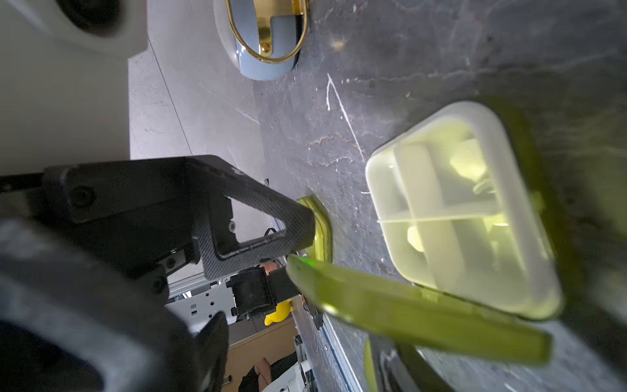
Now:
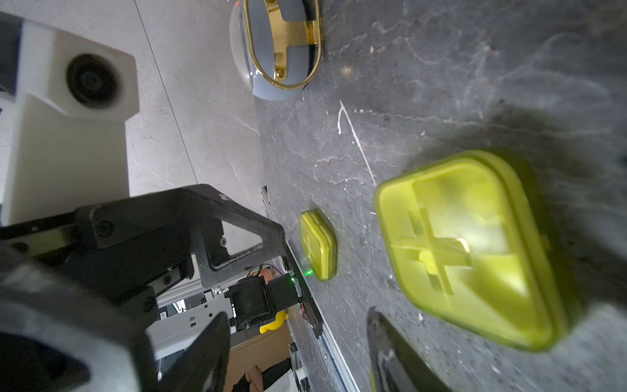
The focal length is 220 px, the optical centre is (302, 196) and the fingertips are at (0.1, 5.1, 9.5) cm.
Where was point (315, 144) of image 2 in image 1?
[307, 125]
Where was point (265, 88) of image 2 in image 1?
[253, 66]
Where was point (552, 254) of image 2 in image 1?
[546, 214]
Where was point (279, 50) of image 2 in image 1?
[264, 24]
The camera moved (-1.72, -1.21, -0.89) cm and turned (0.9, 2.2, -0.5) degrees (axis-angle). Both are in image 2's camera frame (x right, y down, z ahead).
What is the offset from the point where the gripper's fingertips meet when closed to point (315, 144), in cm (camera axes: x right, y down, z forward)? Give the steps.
In image 1: (307, 125)
Lens distortion: small
Without the rotation = (307, 125) rotated by (-0.9, -2.2, 0.5) degrees = (299, 129)
Shift in x = 299 - 315 = -16 px
Pixels from centre = 299 - 302 = -3 px
Depth = (focal length * move right - pixels from centre * move ahead) / shift = (220 * (-1.72) - (-3) * (-0.89)) / (-16) = (-378.4 - 2.67) / (-16) = -381.07 / (-16) = 23.8 cm
Right of the camera ≈ 1.4 cm
Down from the camera ≈ -5.3 cm
From the fingertips = (right, down, depth) - fingertips = (1.4, -5.3, 23.8) - (0.1, 5.1, 9.5) = (1.3, -10.4, 14.3) cm
Would the fingertips close on that exact spot? no
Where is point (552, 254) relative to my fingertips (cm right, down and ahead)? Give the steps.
In image 1: (546, 214)
Lens distortion: small, but non-square pixels can throw off triangulation
Depth by eye ≈ 8.1 cm
Right of the camera = (x - centre x) * depth / focal length = (552 - 302) * 8.1 / 220 = 9.2 cm
Down from the camera = (y - centre y) * depth / focal length = (254 - 196) * 8.1 / 220 = 2.1 cm
From the fingertips = (right, down, depth) - fingertips = (9.2, 2.1, 8.1) - (0.1, 5.1, 9.5) = (9.1, -3.0, -1.4) cm
Would the fingertips close on that exact spot? no
